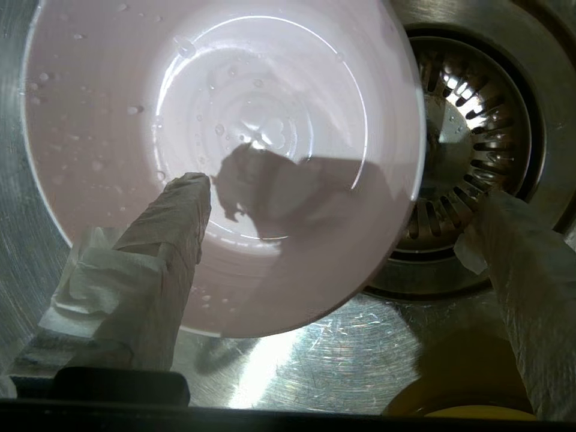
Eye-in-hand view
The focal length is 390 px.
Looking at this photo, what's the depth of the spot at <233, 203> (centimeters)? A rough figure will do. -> 15 cm
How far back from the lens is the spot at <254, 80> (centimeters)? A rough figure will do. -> 14 cm
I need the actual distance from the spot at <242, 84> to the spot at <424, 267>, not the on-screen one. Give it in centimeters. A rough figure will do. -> 10 cm
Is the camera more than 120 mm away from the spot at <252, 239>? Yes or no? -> Yes
